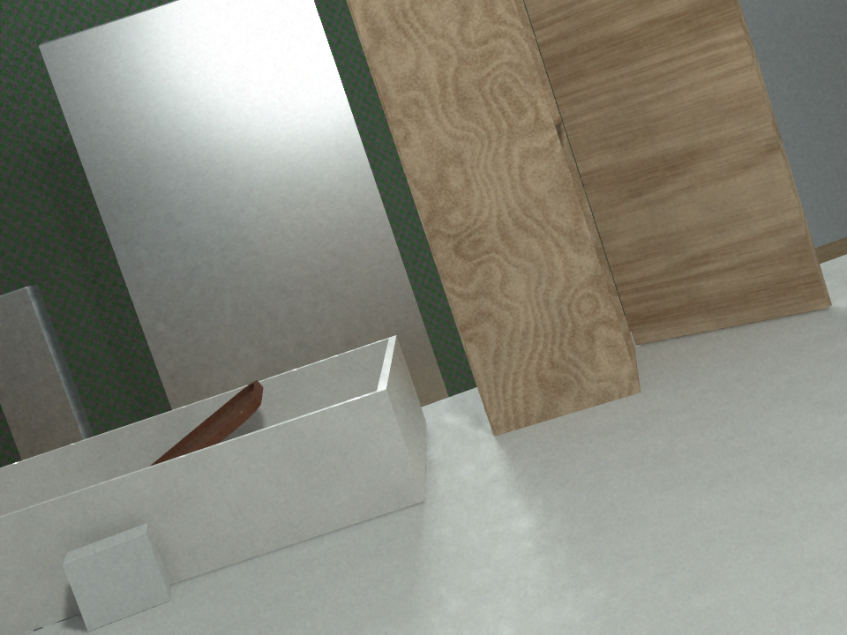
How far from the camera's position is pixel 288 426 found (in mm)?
1361

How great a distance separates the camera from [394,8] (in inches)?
58.78

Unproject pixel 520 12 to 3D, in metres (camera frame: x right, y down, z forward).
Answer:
(0.125, -0.390, 1.744)

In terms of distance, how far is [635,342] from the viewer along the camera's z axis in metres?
1.79

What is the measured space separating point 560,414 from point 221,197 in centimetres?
208.0

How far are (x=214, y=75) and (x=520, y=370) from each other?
2115 millimetres

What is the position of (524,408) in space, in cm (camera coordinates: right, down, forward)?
(11.5, 10.4, 154.7)

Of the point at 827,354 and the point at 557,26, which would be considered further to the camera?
the point at 557,26

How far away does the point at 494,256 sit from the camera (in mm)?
1523

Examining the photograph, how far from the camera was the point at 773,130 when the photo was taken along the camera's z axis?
5.239ft

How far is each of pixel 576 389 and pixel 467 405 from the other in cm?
28.3

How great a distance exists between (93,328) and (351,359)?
3052 millimetres

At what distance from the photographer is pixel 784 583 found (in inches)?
34.06

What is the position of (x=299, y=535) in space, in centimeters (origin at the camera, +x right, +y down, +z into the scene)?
(-12.5, 22.0, 137.5)

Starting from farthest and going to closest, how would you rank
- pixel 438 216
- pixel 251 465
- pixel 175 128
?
1. pixel 175 128
2. pixel 438 216
3. pixel 251 465

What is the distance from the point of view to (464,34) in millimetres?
1488

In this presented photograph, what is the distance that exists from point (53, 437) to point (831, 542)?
9.299 feet

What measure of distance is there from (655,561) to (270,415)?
85.7 cm

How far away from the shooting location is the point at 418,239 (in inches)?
220.75

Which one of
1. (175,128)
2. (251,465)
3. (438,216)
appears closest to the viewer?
(251,465)

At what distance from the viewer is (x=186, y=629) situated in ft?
3.97

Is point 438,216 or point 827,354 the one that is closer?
point 827,354

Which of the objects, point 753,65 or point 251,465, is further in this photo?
point 753,65
